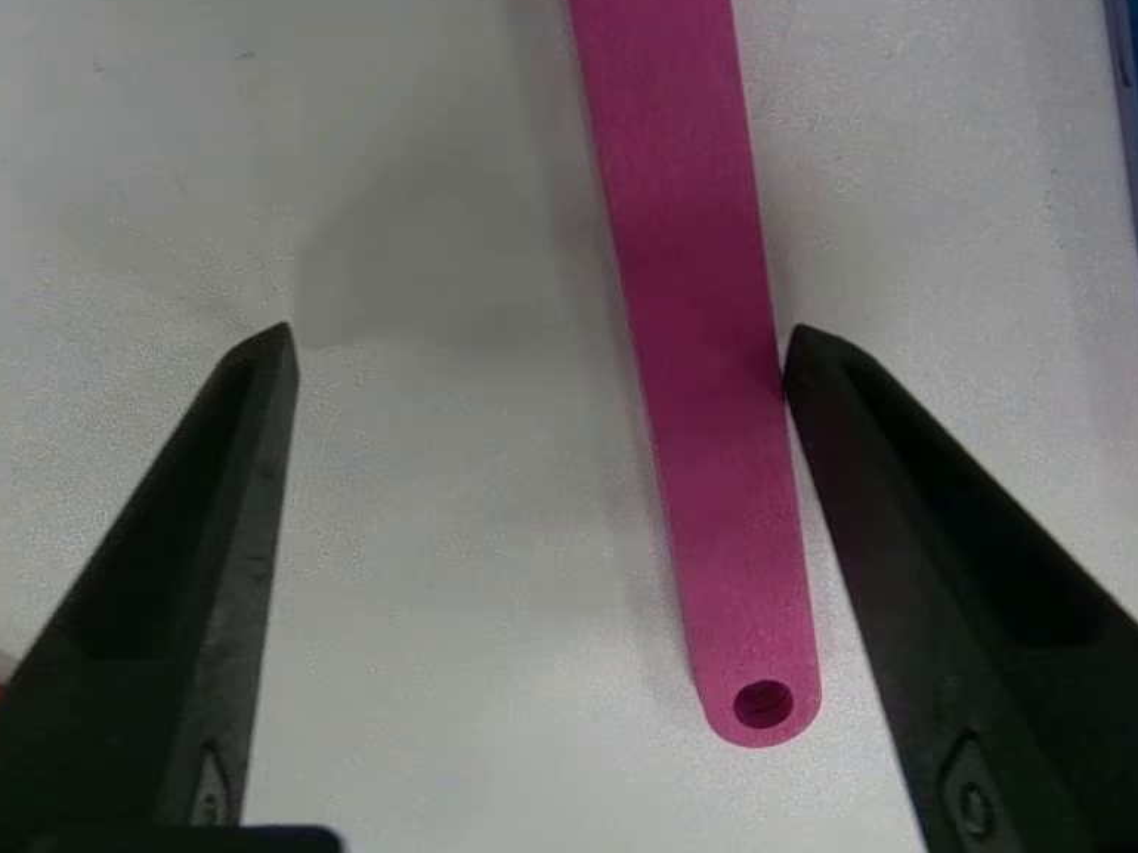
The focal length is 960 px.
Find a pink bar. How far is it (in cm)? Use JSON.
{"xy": [651, 6], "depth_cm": 10.9}
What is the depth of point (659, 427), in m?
0.129
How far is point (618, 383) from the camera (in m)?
0.133
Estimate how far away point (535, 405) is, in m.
0.134
